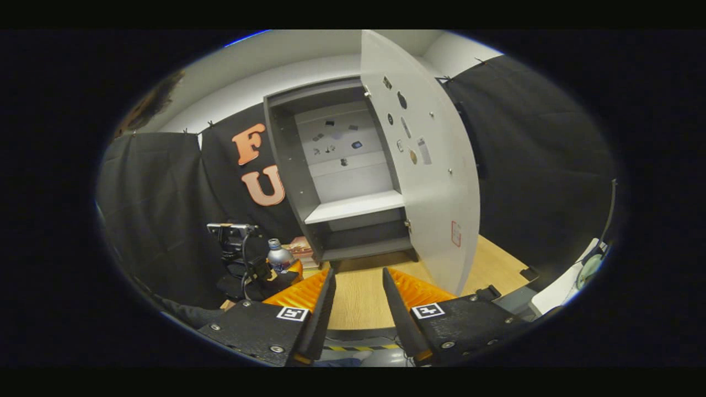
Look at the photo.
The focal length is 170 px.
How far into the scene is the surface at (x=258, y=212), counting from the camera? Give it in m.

1.092 m, roughly.

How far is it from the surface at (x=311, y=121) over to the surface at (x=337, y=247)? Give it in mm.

Around 813 mm, point to point.

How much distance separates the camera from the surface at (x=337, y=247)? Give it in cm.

I'd say 86.6 cm.

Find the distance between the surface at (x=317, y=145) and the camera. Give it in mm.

Around 859 mm.

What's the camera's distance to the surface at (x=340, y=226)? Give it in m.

Maybe 1.070 m.

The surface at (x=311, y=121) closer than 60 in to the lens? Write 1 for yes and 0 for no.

1

